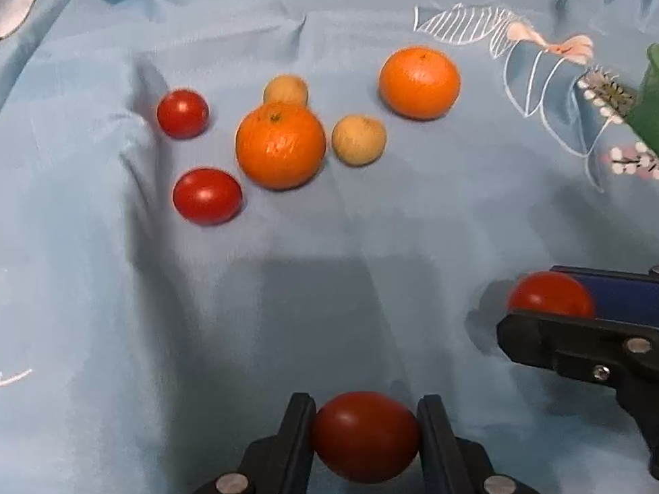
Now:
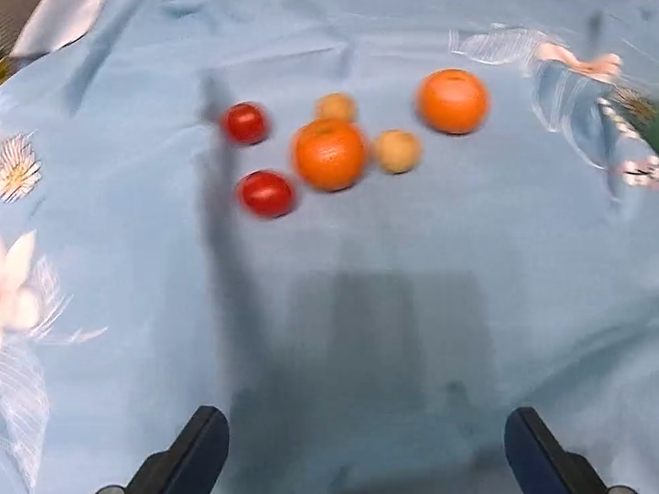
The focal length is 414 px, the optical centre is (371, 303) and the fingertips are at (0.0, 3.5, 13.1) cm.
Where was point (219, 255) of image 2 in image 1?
[151, 272]
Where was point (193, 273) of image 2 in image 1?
[122, 295]
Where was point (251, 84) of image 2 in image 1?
[190, 70]
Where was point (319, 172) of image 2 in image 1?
[268, 167]
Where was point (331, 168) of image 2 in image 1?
[281, 161]
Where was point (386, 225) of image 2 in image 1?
[347, 226]
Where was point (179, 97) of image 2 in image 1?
[110, 87]
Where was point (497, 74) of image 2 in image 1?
[465, 54]
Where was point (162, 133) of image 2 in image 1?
[89, 128]
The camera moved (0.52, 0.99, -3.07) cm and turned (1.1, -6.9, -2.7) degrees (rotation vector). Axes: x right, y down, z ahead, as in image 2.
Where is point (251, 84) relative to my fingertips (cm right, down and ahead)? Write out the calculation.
Match in image 1: (190, 70)
Lens distortion: too large to triangulate
Estimated depth ≈ 23.6 cm
Right of the camera ≈ -7.9 cm
Down from the camera ≈ -14.3 cm
Offset = (right, down, depth) - fingertips = (-7.9, -14.3, 23.6) - (0.0, 3.5, 13.1) = (-7.9, -17.8, 10.5) cm
If I closed now, would that point be between the fingertips? no
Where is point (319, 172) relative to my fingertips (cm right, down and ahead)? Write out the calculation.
Match in image 1: (268, 167)
Lens distortion: small
Without the rotation = (268, 167) rotated by (-1.1, 6.9, 2.7) degrees = (326, 175)
Shift in x = 326 - 319 = 7 px, too small to triangulate
Estimated depth ≈ 19.0 cm
Right of the camera ≈ -2.5 cm
Down from the camera ≈ -6.2 cm
Offset = (right, down, depth) - fingertips = (-2.5, -6.2, 19.0) - (0.0, 3.5, 13.1) = (-2.5, -9.7, 5.9) cm
If I closed now, would that point be between the fingertips? no
